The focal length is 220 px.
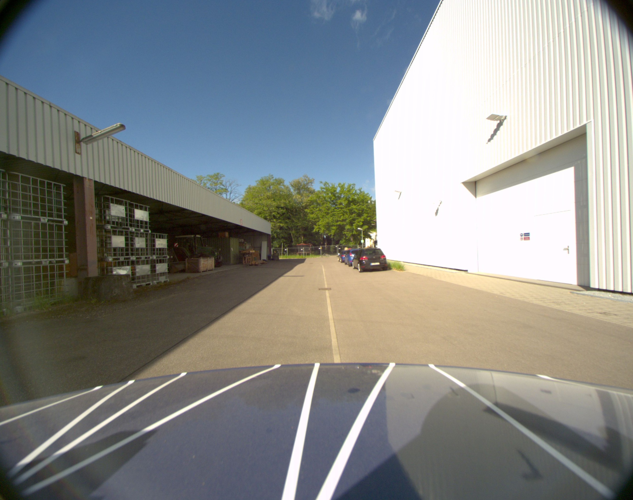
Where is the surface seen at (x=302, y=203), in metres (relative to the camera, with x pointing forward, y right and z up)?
(49.87, -3.50, 11.11)

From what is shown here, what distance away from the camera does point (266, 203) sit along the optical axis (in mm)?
39806

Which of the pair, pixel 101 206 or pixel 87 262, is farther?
pixel 101 206

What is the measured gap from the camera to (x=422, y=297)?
705 cm

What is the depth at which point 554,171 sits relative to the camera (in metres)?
7.13

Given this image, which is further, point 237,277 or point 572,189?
point 237,277

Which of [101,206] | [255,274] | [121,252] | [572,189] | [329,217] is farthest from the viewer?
[329,217]

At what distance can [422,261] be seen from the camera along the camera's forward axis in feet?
50.1

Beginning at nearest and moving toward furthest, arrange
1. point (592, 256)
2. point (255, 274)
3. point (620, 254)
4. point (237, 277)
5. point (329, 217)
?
point (620, 254)
point (592, 256)
point (237, 277)
point (255, 274)
point (329, 217)

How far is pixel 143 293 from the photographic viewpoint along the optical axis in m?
8.78

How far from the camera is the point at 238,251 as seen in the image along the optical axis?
24889 mm

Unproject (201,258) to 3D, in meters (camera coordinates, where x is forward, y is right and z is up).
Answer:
(16.84, -8.83, -0.49)

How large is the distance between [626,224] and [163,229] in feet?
108

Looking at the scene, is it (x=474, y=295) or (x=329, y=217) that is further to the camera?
(x=329, y=217)

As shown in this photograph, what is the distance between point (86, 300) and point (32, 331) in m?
2.01

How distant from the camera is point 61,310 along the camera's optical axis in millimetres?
6187

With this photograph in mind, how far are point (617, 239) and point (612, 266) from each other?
64 centimetres

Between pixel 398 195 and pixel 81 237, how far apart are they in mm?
19598

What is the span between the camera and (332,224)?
5044 cm

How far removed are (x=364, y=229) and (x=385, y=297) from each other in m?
35.2

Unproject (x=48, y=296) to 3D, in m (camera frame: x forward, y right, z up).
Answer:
(6.23, -7.53, -1.22)

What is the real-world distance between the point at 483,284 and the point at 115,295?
41.0 feet

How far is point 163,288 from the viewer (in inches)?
389
